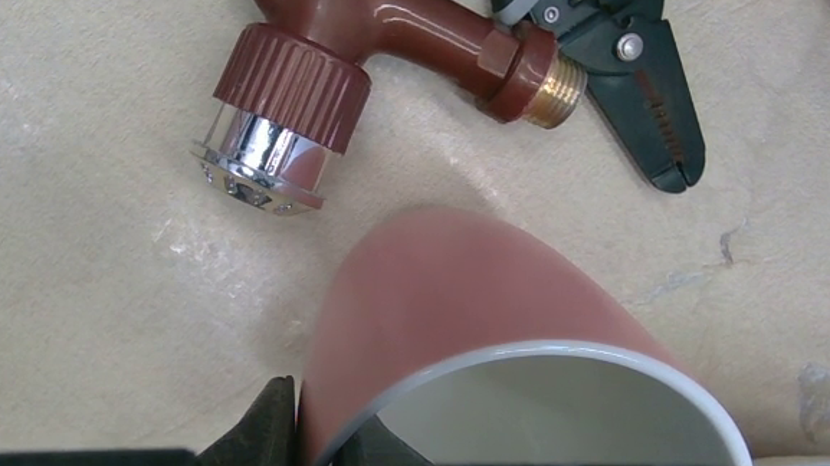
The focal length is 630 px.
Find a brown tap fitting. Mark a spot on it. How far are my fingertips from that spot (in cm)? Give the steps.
Where the fingertips would meet: at (316, 387), depth ~ 14.6 cm
Brown tap fitting: at (351, 10), depth ~ 15.5 cm
Ahead = object depth - fingertip depth = 15.5 - 14.6 = 0.9 cm
Right of the fingertips ~ 0.9 cm
Down from the fingertips ~ -9.1 cm
Distance = sqrt(ahead**2 + right**2 + down**2) = sqrt(0.9**2 + 0.9**2 + (-9.1)**2) = 9.2 cm
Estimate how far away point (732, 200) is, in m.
0.202
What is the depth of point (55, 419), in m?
0.216
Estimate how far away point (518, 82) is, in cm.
16.2
